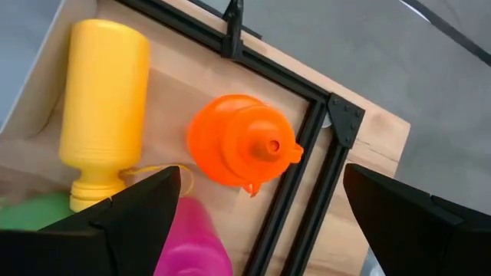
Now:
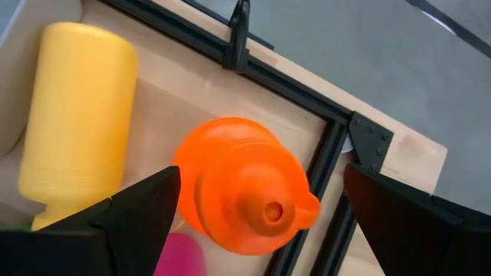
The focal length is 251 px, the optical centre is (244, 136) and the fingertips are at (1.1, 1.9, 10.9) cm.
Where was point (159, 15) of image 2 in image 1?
[165, 11]
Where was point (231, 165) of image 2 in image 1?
[239, 124]
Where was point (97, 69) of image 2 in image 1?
[120, 59]
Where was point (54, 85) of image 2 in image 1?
[85, 73]
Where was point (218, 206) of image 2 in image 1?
[234, 150]
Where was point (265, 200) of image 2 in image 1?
[267, 139]
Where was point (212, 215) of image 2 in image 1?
[231, 155]
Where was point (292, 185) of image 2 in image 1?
[284, 135]
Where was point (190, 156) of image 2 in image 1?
[205, 125]
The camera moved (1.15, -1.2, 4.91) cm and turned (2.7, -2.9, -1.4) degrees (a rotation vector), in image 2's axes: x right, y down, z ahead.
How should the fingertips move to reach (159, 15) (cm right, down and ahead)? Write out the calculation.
Same point in image 1: (165, 11)
Lens distortion: small
Without the rotation = (165, 11) rotated by (-2.7, 2.9, 1.4) degrees = (183, 25)
Parallax in x = 183 - 159 = 24 px
Pixels from centre = 183 - 244 = -61 px
Depth = (focal length * move right - pixels from centre * move ahead) / parallax = (251 * 1.15 - (-61) * 4.91) / 24 = (288.65 - (-299.51)) / 24 = 588.16 / 24 = 24.5 cm
Right of the camera = (x - centre x) * depth / focal length = (159 - 244) * 24.5 / 251 = -8.3 cm
Down from the camera = (y - centre y) * depth / focal length = (15 - 136) * 24.5 / 251 = -11.8 cm
From the fingertips = (right, down, depth) - fingertips = (-8.3, -11.8, 24.5) - (1.1, 1.9, 10.9) = (-9.4, -13.7, 13.6) cm
Is that point where the fingertips would close? no
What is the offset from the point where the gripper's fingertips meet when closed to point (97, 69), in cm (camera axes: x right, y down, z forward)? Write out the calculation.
Same point in image 1: (120, 59)
Lens distortion: small
Without the rotation = (120, 59) rotated by (-2.7, 2.9, 1.4) degrees = (139, 71)
Parallax in x = 139 - 97 = 42 px
Pixels from centre = 139 - 244 = -105 px
Depth = (focal length * move right - pixels from centre * move ahead) / parallax = (251 * 1.15 - (-105) * 4.91) / 42 = (288.65 - (-515.55)) / 42 = 804.2 / 42 = 19.1 cm
Right of the camera ≈ -11.3 cm
Down from the camera ≈ -5.2 cm
From the fingertips = (right, down, depth) - fingertips = (-11.3, -5.2, 19.1) - (1.1, 1.9, 10.9) = (-12.4, -7.1, 8.2) cm
Is that point where the fingertips would close? no
